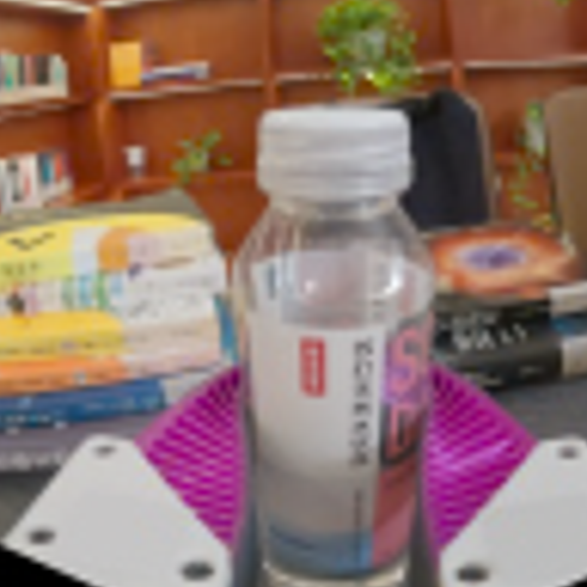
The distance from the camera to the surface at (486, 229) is 1.5 ft.
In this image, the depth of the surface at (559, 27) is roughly 6.5 ft.
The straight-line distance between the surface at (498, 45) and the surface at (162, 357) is 7.5 ft.
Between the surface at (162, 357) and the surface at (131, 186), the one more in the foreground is the surface at (162, 357).
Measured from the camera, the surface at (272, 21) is 7.2 ft away.
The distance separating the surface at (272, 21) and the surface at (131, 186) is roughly 3.5 ft.
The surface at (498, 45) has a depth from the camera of 6.7 ft.
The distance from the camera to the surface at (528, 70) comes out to 6.9 ft.
